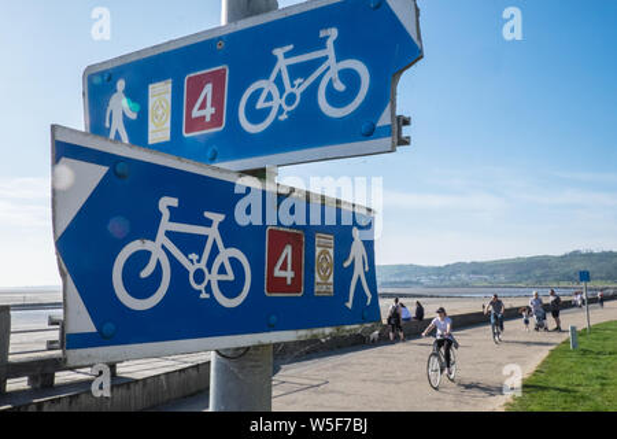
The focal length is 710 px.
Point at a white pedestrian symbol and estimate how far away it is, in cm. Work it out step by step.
Position in the image: (358, 268)
Endpoints: (350, 309), (357, 228)
Size in the image = √((357 - 350)² + (309 - 228)²) = 81 px
Real size ≈ 15.0 cm
Distance from the camera = focal length · real size / size in the image = 710 · 15.0 / 81 = 131.5 cm
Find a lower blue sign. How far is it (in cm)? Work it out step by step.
Position in the image: (198, 255)
Endpoints: (55, 233), (376, 286)
Size in the image = √((376 - 55)² + (286 - 233)²) = 325 px
Real size ≈ 45.6 cm
Distance from the camera = focal length · real size / size in the image = 710 · 45.6 / 325 = 99.6 cm
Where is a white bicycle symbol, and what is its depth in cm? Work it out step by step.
Position in the image: (184, 261)
Endpoints: (114, 264), (246, 259)
Size in the image = √((246 - 114)² + (264 - 259)²) = 132 px
Real size ≈ 17.9 cm
Distance from the camera = focal length · real size / size in the image = 710 · 17.9 / 132 = 96.3 cm
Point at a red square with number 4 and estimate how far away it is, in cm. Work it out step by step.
Position in the image: (204, 100)
Endpoints: (195, 135), (213, 69)
Size in the image = √((213 - 195)² + (135 - 69)²) = 68 px
Real size ≈ 12.1 cm
Distance from the camera = focal length · real size / size in the image = 710 · 12.1 / 68 = 126.3 cm
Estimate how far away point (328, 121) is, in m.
1.15
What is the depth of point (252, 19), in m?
1.22
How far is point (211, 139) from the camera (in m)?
1.24
